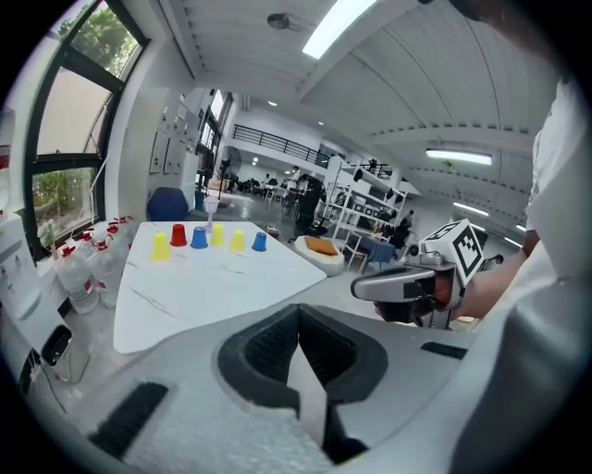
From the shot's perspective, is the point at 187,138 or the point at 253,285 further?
the point at 187,138

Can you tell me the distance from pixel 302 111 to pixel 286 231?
2579mm

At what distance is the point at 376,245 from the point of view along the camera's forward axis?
213.1cm

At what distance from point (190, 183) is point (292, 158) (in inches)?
159.81

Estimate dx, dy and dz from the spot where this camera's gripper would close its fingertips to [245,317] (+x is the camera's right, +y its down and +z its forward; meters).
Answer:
(-0.132, 0.148, 0.197)

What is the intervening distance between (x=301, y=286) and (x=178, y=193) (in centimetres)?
161.4

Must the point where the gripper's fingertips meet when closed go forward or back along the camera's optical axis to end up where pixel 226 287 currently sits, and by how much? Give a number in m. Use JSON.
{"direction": "forward", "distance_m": 0.266}

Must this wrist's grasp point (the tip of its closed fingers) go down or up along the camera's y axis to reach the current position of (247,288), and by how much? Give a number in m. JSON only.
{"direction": "down", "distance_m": 0.107}

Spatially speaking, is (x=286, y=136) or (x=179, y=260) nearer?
(x=179, y=260)

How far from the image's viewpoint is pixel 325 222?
3.050 meters

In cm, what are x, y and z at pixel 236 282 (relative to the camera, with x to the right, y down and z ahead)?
(-18.7, 14.8, 40.9)

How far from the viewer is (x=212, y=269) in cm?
42.4

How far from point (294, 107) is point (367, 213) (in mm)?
2792

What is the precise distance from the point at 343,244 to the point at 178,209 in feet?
9.079

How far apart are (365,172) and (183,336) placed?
10.032 ft

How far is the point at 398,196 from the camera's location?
10.316 ft

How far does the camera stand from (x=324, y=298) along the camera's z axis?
1.587m

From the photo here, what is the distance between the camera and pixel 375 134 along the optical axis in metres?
2.571

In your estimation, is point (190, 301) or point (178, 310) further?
point (190, 301)

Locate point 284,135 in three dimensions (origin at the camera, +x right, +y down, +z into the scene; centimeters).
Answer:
(-44.8, -398.9, 484.8)

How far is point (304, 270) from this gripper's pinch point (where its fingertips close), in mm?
496

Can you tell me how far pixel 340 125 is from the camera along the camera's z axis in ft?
8.270

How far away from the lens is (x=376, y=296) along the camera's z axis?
149 millimetres

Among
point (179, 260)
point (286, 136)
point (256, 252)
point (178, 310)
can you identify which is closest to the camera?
point (178, 310)

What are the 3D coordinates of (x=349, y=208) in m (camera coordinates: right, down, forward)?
(1.103, -0.562, 2.752)

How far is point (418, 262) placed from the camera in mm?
171

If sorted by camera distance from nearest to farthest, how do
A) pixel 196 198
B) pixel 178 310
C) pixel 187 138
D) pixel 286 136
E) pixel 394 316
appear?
pixel 394 316
pixel 178 310
pixel 187 138
pixel 196 198
pixel 286 136
